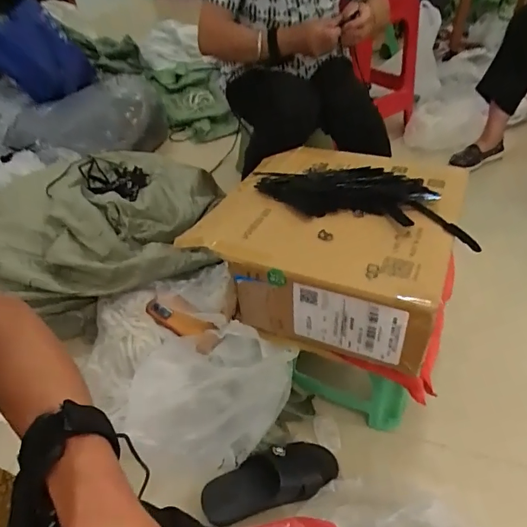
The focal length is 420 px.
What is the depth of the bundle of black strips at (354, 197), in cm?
68.0
